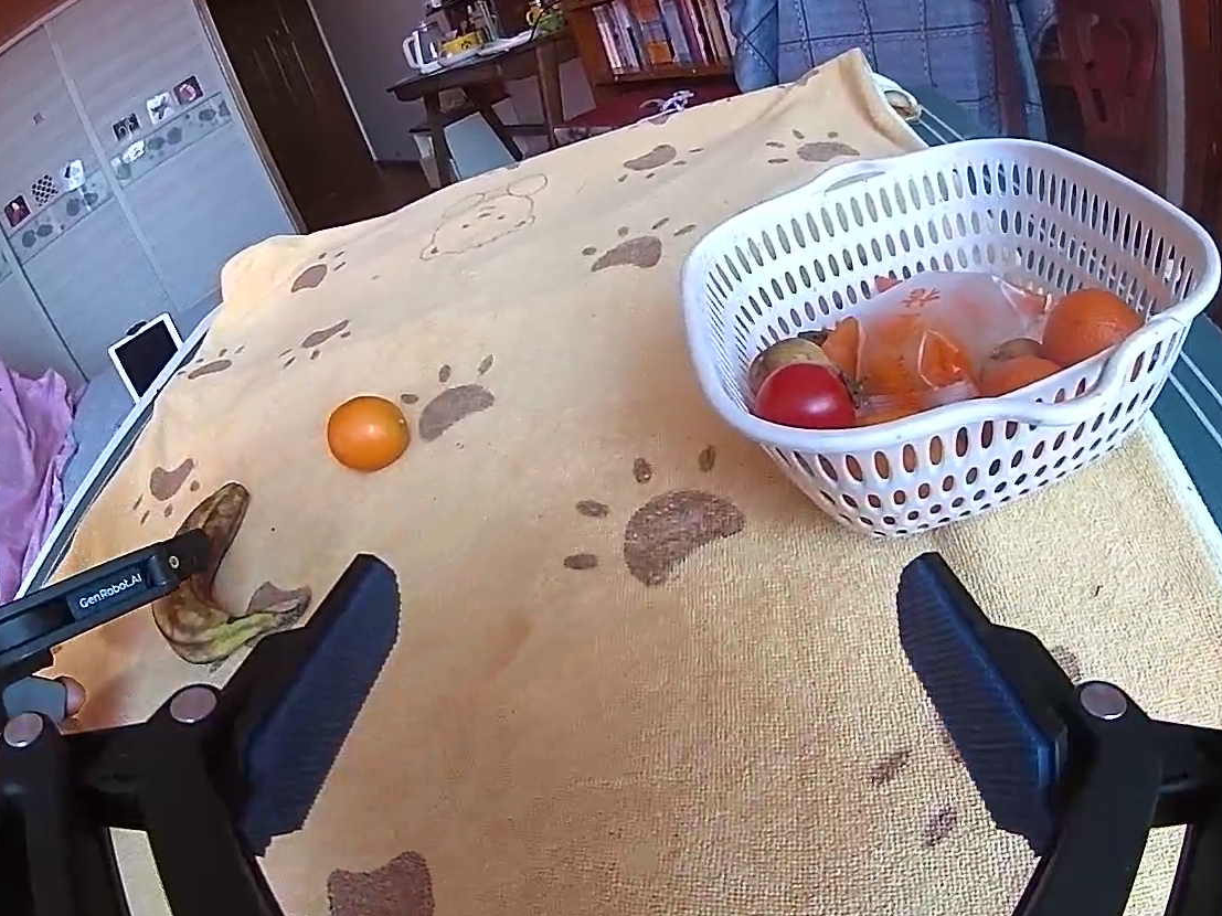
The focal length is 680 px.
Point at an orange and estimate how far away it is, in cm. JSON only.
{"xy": [369, 432], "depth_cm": 31.6}
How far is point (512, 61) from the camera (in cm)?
191.5
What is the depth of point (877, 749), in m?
0.16
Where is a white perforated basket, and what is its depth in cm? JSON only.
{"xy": [959, 159], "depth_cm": 26.2}
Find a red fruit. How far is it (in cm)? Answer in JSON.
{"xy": [805, 396], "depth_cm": 19.5}
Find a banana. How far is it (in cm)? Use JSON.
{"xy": [188, 624], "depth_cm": 24.5}
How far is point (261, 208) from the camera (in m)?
3.17
